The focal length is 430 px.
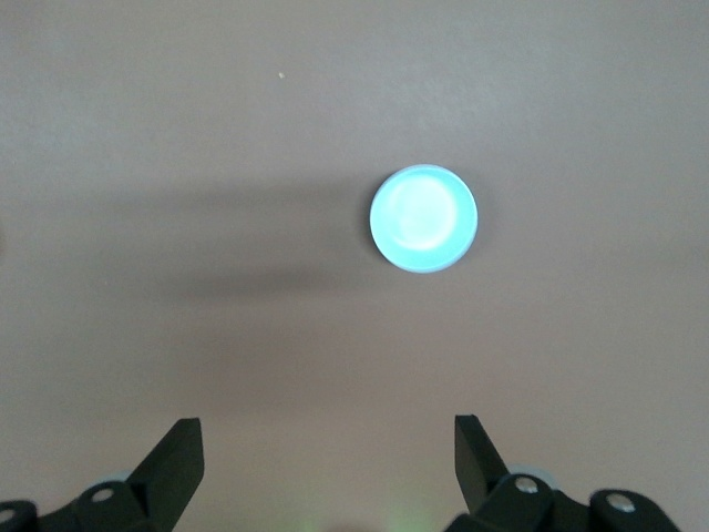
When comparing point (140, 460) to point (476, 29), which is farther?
point (140, 460)

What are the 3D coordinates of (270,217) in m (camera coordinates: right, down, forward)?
(-0.106, -0.061, 0.526)

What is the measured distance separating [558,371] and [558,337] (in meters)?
0.051

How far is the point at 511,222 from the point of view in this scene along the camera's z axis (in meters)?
0.522

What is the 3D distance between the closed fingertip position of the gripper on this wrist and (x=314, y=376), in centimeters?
43.4

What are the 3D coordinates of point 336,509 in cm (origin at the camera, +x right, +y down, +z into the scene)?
(-3.2, 36.9, 65.0)

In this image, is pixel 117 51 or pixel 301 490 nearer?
pixel 117 51

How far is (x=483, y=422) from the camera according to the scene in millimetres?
603

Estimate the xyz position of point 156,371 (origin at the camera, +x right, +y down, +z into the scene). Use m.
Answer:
(-0.277, 0.144, 0.589)

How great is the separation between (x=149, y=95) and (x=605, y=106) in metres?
0.520

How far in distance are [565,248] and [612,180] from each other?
95 millimetres

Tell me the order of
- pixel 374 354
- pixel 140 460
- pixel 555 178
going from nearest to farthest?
pixel 555 178 < pixel 374 354 < pixel 140 460

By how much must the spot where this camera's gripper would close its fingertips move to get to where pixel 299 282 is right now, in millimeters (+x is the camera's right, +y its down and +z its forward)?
(-63, -41, 385)

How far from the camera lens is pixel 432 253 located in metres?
0.523

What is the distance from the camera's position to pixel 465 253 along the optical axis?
0.534 metres

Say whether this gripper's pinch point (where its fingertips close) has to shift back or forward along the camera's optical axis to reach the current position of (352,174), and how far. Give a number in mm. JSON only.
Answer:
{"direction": "forward", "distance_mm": 345}

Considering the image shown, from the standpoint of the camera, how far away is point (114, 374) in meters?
0.592

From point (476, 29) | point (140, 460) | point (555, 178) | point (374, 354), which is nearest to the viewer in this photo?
point (476, 29)

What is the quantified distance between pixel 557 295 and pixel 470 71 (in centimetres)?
29.5

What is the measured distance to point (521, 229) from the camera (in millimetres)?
524

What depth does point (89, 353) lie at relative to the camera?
583 mm

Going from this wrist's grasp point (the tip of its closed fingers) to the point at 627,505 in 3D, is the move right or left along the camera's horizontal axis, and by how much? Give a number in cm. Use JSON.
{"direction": "right", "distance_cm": 6.9}

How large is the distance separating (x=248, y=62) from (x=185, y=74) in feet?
0.242

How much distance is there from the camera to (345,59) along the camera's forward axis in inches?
18.62

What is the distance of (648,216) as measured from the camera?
515 millimetres

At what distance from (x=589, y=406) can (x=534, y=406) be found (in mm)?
77

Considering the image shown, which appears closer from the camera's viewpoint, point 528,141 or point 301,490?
point 528,141
